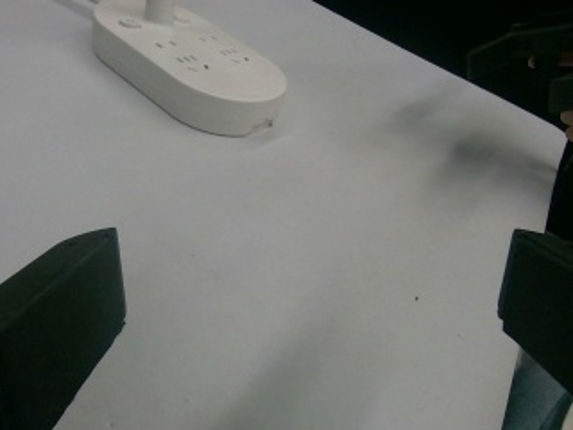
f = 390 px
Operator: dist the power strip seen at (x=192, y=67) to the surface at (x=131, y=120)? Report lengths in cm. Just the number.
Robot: 5.9
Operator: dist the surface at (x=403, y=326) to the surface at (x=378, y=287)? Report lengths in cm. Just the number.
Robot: 2.6
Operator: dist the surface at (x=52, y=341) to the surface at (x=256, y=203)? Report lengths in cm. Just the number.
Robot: 18.3
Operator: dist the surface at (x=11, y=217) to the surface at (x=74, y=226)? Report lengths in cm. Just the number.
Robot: 2.8
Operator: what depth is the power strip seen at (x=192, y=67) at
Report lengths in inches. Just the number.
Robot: 11.0
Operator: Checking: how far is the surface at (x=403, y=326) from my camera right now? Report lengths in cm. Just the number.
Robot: 20.9
